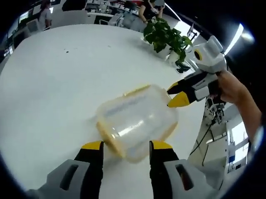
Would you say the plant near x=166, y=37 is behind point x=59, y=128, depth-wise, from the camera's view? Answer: yes
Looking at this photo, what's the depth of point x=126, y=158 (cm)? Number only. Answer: 16
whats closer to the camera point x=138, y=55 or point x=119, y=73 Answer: point x=119, y=73
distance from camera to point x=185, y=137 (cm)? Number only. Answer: 26
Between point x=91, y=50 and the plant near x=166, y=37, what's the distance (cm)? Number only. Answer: 45
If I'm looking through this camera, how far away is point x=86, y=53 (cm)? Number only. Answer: 28
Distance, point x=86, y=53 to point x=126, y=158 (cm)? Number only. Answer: 37
